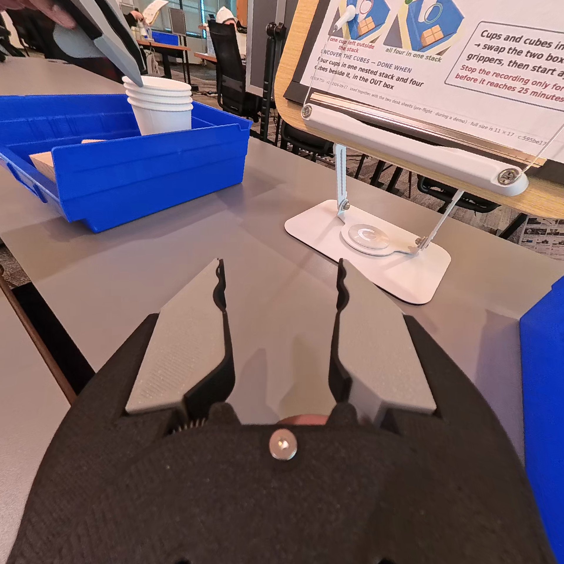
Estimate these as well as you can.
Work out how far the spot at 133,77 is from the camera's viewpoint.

28.1 centimeters

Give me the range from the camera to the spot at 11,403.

16.1 centimeters

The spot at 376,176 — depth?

235.9 centimeters

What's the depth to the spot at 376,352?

7.5 centimeters

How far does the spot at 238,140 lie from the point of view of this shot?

38.8 centimeters

